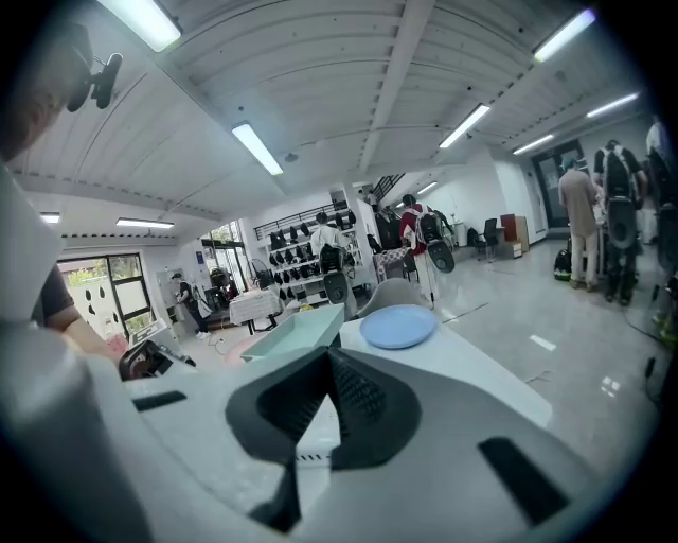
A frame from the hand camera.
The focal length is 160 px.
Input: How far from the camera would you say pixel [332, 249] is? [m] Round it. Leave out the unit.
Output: 2.04
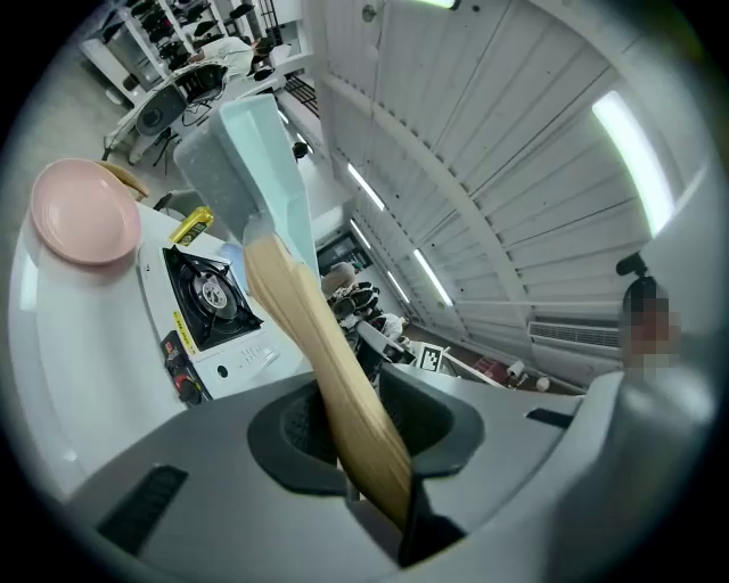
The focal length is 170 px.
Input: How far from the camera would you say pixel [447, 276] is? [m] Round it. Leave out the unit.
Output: 3.41
